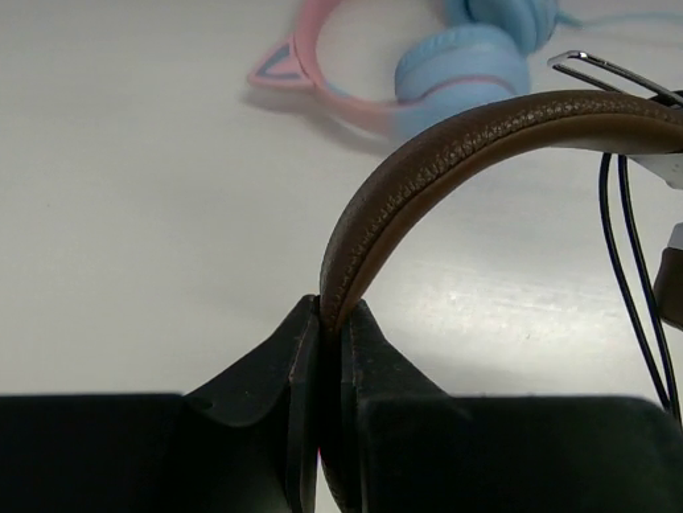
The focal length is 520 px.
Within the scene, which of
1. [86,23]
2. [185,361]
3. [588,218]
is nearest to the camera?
[185,361]

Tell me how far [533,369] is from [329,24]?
303 millimetres

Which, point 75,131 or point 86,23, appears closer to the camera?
point 75,131

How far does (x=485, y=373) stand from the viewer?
0.334 metres

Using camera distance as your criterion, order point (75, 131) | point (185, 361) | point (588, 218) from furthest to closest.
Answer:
point (75, 131)
point (588, 218)
point (185, 361)

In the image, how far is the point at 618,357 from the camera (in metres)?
0.334

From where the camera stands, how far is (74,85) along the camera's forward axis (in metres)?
0.401

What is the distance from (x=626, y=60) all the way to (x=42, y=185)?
1.498 ft

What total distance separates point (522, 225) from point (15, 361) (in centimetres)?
35.4

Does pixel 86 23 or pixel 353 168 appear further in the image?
pixel 86 23

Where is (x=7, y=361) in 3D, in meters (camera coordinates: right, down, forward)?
(-0.219, 0.069, 0.341)

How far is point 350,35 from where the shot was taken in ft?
1.345

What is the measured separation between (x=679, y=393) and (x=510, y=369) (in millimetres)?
110

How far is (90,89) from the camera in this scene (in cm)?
40.0

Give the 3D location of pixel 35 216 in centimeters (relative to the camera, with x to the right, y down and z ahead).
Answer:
(-21.8, -2.9, 37.0)

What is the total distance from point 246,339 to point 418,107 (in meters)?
0.188

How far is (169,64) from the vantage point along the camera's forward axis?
0.405 metres

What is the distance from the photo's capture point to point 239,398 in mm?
77

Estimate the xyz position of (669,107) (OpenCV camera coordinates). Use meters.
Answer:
(0.081, -0.037, 0.124)

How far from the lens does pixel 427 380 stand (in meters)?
0.087

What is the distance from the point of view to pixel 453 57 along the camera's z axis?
0.317 m

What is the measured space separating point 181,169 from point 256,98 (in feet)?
0.261

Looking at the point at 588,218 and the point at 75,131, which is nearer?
the point at 588,218
